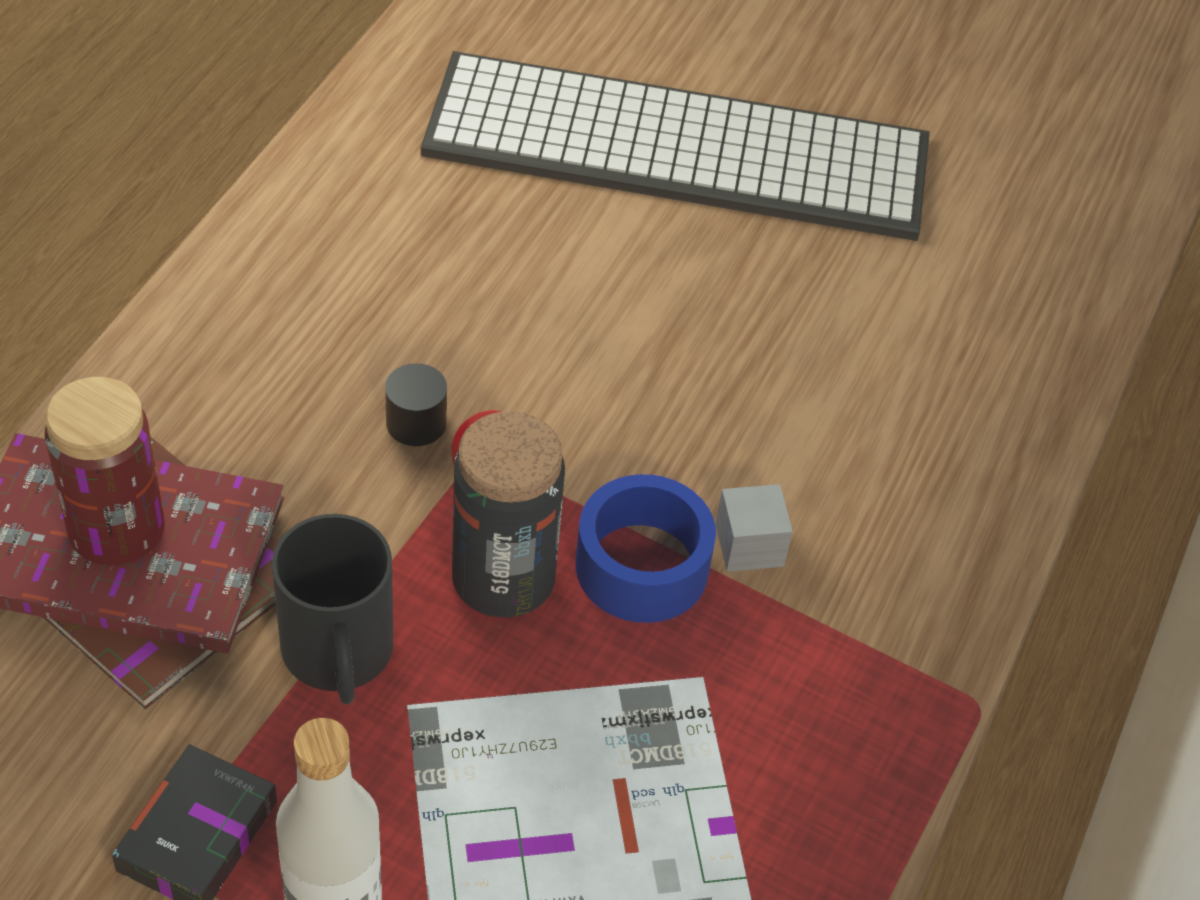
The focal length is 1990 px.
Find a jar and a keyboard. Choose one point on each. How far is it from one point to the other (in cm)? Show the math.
Jar: at (104, 470), depth ≈ 131.4 cm
Keyboard: at (680, 145), depth ≈ 173.1 cm
Difference in the image plane ≈ 48.5 cm
Depth difference = 173.1 - 131.4 = 41.7 cm
Distance = √(difference in the image plane² + depth difference²) = √(48.5² + 41.7²) = 64.0 cm
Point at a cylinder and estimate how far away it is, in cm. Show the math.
Position in the image: (416, 404)
Opposite edges: (416, 363), (416, 445)
Size in the image = 445 - 363 = 82 px
Physical size ≈ 6.2 cm
Distance from the camera = focal length × physical size / size in the image = 1990 × 6.2 / 82 = 150.5 cm
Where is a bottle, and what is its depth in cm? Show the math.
Position in the image: (328, 822)
Opposite edges: (278, 811), (376, 807)
Size in the image = √((376 - 278)² + (811 - 807)²) = 98 px
Physical size ≈ 5.6 cm
Distance from the camera = focal length × physical size / size in the image = 1990 × 5.6 / 98 = 113.7 cm
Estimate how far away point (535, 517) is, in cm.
133.9
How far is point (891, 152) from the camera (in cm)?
174.4
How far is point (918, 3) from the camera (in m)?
1.903
